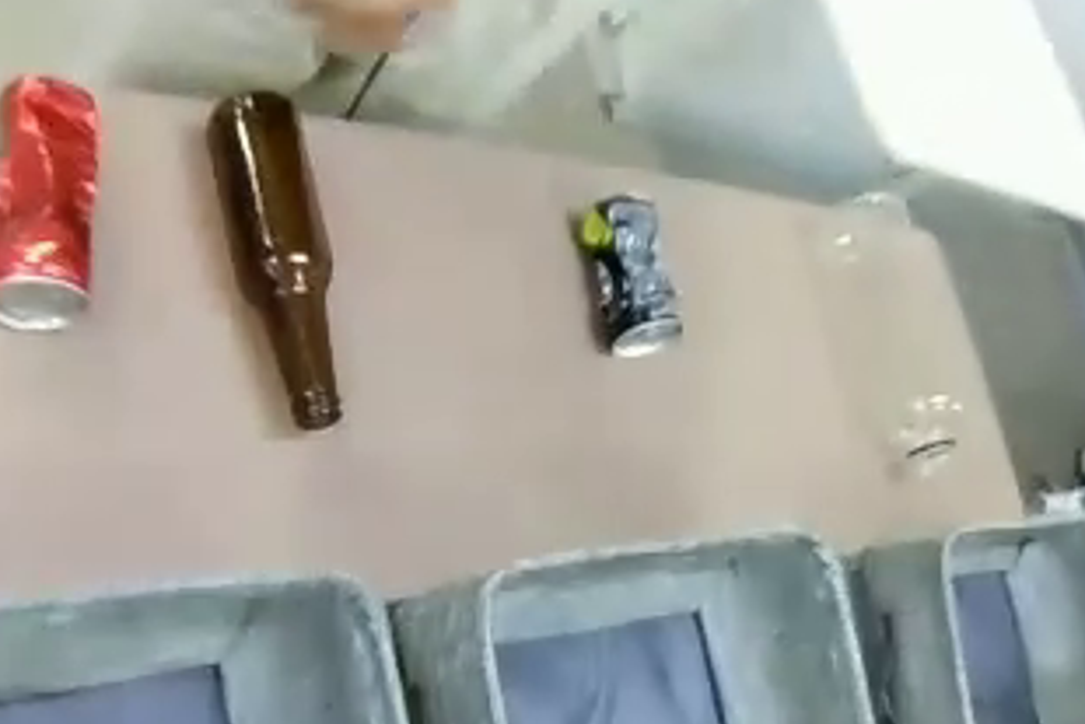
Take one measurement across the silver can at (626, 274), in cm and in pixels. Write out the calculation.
Physical size ≈ 11.1 cm
Opposite edges: (608, 197), (645, 353)
Apparent size = √((645 - 608)² + (353 - 197)²) = 160 px
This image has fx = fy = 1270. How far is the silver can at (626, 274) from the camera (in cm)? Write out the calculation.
Depth = focal length · physical size / apparent size = 1270 · 11.1 / 160 = 88.1 cm
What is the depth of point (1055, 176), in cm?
147.1
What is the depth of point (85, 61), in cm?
87.8
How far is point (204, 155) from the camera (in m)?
0.71
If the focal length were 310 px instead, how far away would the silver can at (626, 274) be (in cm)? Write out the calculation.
Depth = focal length · physical size / apparent size = 310 · 11.1 / 160 = 21.5 cm
